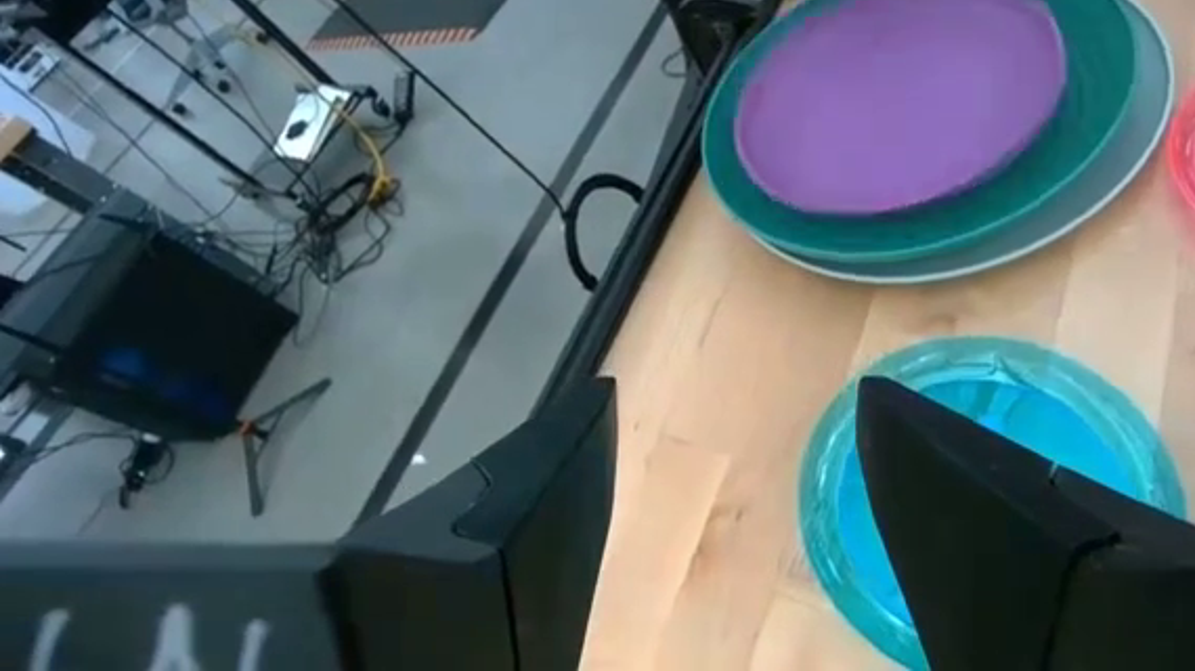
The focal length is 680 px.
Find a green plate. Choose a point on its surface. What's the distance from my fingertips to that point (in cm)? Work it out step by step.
Where the fingertips would meet: at (739, 419), depth ≈ 11.0 cm
Green plate: at (933, 229), depth ≈ 34.9 cm
Forward = object depth − fingertip depth = 34.9 − 11.0 = 23.9 cm
Right of the fingertips ≈ 12.3 cm
Down from the fingertips ≈ -5.6 cm
Distance = √(forward² + right² + down²) = √(23.9² + 12.3² + (-5.6)²) = 27.5 cm
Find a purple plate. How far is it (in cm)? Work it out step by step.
Position in the image: (902, 95)
Opposite edges: (739, 149), (1061, 42)
Span in the image = √((1061 − 739)² + (149 − 42)²) = 339 px
Real span ≈ 18.6 cm
Depth = focal length × real span ÷ span in the image = 680 × 18.6 ÷ 339 = 37.3 cm
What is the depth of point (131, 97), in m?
2.528
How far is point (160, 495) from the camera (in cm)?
221.5
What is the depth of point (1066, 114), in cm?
35.9
